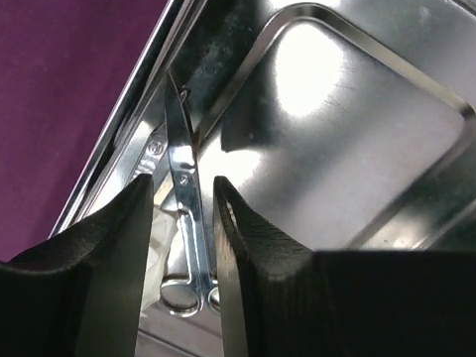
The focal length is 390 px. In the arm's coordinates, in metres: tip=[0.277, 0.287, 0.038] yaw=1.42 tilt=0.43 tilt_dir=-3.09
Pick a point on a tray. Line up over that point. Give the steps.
Tray: pixel (336, 33)
Where the gripper would land: (185, 169)
Error right in the image ≈ 0.054 m
Error up in the image ≈ 0.056 m
Image right, in the arm's axes = (cos(yaw), sin(yaw)) = (cos(1.42), sin(1.42)) = (0.150, 0.989)
Image up, in the arm's axes = (-sin(yaw), cos(yaw)) = (-0.989, 0.150)
Move = error right × image right + error up × image up = 0.054 × (0.150, 0.989) + 0.056 × (-0.989, 0.150) = (-0.047, 0.062) m
Target = tip + move = (0.277, 0.287) + (-0.047, 0.062) = (0.230, 0.349) m
Distance to move = √((-0.047)² + 0.062²) = 0.078 m
Lined up before moving (within 0.02 m)? 0.078 ≥ 0.02, so no
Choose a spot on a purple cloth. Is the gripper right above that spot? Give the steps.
Purple cloth: pixel (24, 3)
Where the gripper would land: (185, 169)
Error right in the image ≈ -0.060 m
Error up in the image ≈ 0.065 m
Image right, in the arm's axes = (cos(yaw), sin(yaw)) = (cos(1.42), sin(1.42)) = (0.150, 0.989)
Image up, in the arm's axes = (-sin(yaw), cos(yaw)) = (-0.989, 0.150)
Move = error right × image right + error up × image up = -0.060 × (0.150, 0.989) + 0.065 × (-0.989, 0.150) = (-0.073, -0.050) m
Target = tip + move = (0.277, 0.287) + (-0.073, -0.050) = (0.204, 0.237) m
Distance to move = √((-0.073)² + (-0.050)²) = 0.088 m
Lined up (within 0.02 m)? 0.088 ≥ 0.02, so no
